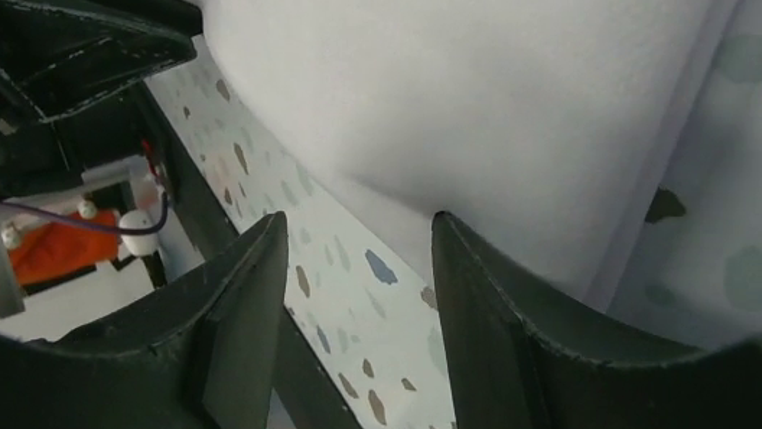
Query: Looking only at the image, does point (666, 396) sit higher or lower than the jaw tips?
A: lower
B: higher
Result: A: lower
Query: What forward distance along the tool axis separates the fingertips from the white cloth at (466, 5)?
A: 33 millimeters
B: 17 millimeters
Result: B: 17 millimeters
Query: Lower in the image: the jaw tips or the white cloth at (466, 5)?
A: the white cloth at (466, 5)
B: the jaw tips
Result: B: the jaw tips
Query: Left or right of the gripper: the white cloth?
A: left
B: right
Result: B: right
